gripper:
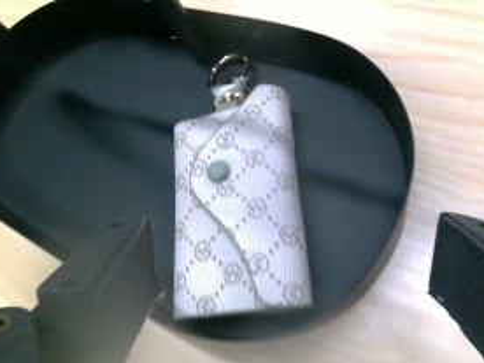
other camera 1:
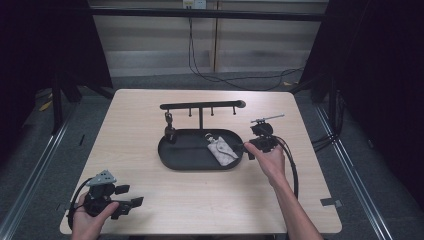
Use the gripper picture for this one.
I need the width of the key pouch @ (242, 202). 6.0 cm
